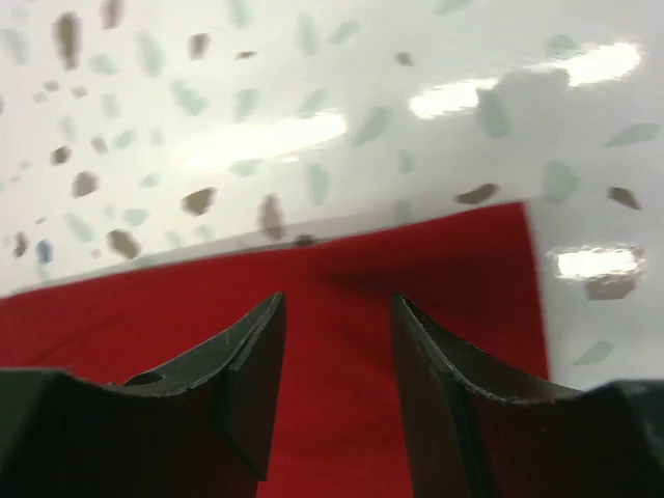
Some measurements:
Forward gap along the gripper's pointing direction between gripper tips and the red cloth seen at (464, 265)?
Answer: 13 millimetres
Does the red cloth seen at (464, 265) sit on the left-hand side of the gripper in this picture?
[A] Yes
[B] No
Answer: B
